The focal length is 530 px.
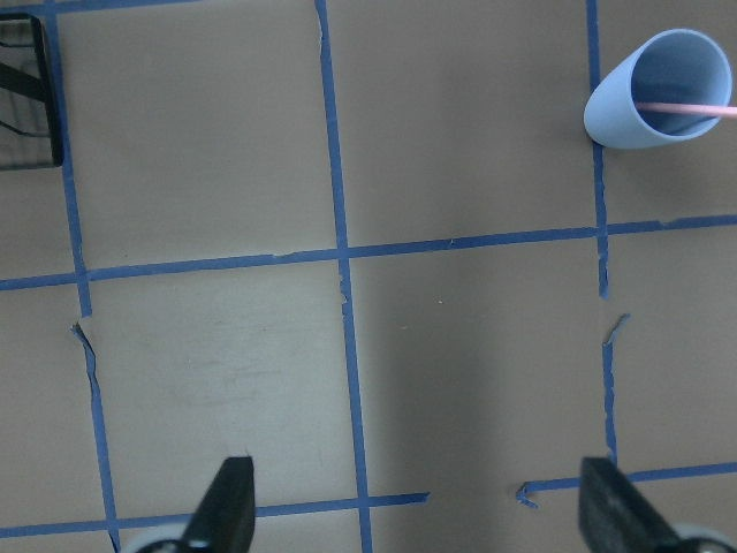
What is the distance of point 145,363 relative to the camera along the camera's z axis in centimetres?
49.9

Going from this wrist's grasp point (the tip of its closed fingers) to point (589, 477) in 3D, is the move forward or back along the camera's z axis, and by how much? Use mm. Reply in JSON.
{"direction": "back", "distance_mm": 21}

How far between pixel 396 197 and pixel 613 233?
0.671 ft

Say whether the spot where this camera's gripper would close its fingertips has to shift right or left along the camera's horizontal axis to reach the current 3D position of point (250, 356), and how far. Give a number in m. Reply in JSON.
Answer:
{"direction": "left", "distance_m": 0.127}

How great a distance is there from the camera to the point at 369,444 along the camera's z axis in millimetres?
508

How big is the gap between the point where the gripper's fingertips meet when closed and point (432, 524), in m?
0.401

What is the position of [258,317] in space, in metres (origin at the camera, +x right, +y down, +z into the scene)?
(-0.107, 0.039, 0.497)

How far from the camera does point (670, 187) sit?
0.494 meters

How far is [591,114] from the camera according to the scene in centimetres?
46.3

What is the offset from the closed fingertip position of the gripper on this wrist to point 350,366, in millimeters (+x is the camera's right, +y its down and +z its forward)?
(-33, 28, 342)

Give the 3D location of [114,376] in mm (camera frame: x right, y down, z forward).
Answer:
(-243, 95, 500)

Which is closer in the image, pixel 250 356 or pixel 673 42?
pixel 673 42

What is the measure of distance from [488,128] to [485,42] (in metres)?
0.077

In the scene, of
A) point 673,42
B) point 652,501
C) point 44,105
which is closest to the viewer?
point 673,42

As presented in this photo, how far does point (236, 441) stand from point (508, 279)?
0.981 feet

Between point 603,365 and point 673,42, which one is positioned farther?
point 603,365

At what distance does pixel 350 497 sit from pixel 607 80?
43.4 centimetres

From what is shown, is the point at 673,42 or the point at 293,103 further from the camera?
the point at 293,103

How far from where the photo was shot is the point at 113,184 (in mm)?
486

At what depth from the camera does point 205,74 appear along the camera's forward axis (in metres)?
0.479

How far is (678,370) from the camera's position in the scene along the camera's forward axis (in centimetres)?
50.7

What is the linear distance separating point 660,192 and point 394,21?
291 millimetres

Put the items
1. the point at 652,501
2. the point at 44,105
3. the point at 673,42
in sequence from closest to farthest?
the point at 673,42
the point at 44,105
the point at 652,501

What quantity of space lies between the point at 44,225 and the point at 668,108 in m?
0.551

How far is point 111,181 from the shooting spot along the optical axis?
19.12 inches

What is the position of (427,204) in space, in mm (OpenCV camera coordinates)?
(50, -65, 491)

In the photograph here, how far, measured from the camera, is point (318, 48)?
18.86 inches
